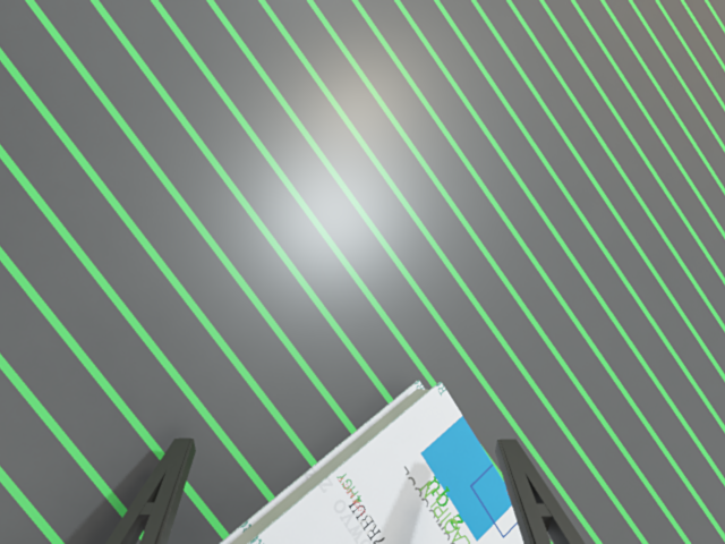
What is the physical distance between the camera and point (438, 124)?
183 millimetres

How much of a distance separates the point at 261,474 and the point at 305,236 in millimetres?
67

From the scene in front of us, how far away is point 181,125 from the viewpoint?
0.492 feet

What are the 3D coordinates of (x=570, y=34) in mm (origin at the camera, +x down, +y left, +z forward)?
(-92, -80, 213)

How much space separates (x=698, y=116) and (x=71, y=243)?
0.244 meters

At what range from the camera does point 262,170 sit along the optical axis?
15.7cm

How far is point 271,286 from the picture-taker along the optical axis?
15.3 cm

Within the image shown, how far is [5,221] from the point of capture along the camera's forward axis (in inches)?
5.10

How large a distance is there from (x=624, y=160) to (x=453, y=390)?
0.117 meters

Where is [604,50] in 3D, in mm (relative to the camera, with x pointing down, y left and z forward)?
(-88, -95, 219)

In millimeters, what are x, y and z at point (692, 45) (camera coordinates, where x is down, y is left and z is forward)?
(-97, -142, 240)

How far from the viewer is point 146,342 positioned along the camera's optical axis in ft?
0.453

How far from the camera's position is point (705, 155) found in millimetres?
232

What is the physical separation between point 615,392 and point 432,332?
0.247ft

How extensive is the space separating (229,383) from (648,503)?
15.2 cm

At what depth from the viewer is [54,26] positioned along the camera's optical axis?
0.141m

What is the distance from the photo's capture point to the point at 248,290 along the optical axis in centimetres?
15.0
